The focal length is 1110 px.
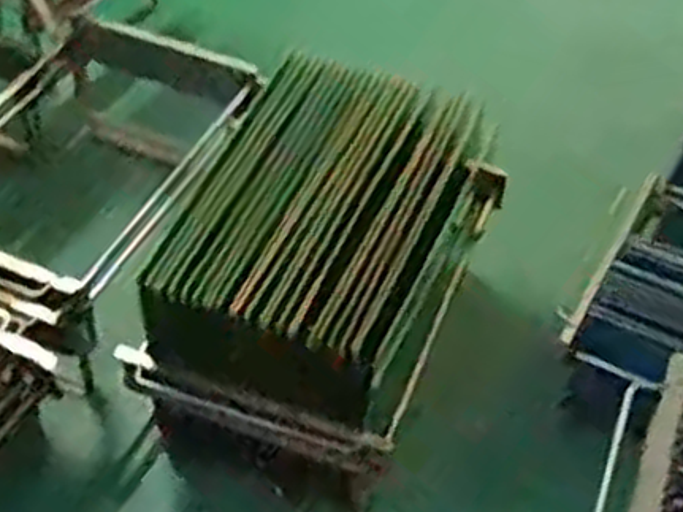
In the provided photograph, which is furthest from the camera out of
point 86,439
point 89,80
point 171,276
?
point 89,80

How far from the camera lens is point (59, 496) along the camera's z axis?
71.45 inches

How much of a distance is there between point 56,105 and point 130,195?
0.28 meters

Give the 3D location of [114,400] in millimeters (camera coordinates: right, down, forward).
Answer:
(-387, 246, 1896)

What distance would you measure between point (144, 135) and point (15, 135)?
0.30 m

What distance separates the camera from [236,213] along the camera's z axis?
168.7 cm

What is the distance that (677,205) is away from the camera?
2202 mm

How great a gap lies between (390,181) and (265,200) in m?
0.19

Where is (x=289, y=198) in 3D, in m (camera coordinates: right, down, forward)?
(-0.080, -0.087, 1.685)

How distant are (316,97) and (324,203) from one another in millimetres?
243

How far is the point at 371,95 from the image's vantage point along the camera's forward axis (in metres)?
1.82

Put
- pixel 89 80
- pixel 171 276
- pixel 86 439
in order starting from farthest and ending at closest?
1. pixel 89 80
2. pixel 86 439
3. pixel 171 276

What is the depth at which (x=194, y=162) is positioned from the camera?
1970 mm

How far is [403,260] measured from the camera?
1634 mm

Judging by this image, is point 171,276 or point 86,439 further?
point 86,439

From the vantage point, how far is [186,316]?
1.63 meters

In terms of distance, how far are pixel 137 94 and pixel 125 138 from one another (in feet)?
0.35

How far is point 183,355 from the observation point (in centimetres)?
166.4

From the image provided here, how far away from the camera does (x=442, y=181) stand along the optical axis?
67.60 inches

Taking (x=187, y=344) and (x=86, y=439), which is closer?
(x=187, y=344)

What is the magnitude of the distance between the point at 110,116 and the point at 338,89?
85.4cm

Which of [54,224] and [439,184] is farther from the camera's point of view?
[54,224]

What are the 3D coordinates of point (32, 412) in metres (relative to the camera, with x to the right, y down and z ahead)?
(-0.498, 0.252, 1.787)
